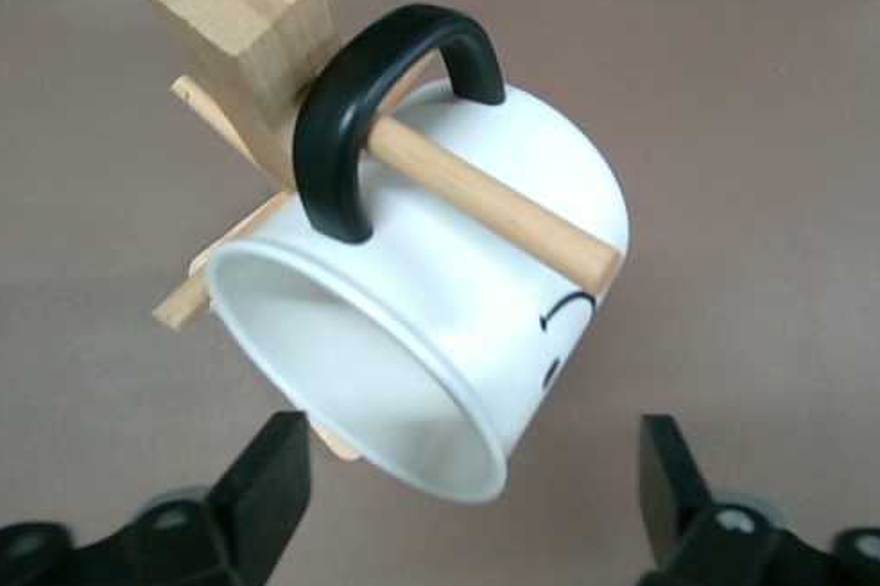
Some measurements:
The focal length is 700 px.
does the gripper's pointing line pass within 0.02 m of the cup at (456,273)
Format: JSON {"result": false}
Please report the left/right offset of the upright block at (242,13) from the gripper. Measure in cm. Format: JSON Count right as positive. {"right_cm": -3.9}
